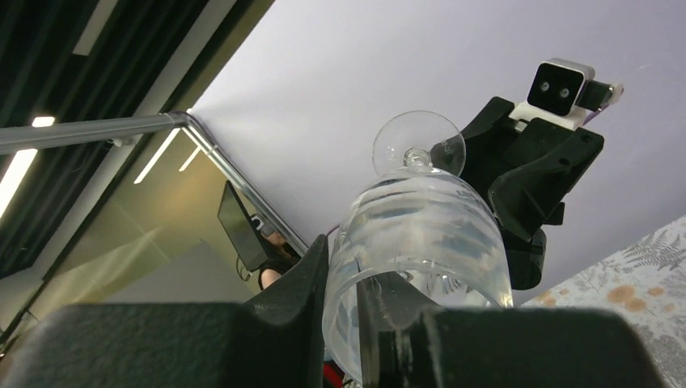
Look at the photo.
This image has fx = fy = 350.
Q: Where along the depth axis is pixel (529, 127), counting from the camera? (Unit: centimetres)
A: 32.0 centimetres.
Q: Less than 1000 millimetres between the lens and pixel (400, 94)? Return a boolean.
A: True
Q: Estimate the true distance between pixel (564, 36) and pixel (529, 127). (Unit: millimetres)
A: Roughly 518 millimetres in a straight line.
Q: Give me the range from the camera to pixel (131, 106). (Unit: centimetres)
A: 264.7 centimetres.
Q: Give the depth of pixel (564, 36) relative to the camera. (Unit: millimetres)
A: Its depth is about 686 millimetres.
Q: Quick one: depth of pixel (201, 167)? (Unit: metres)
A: Looks like 2.962 metres.
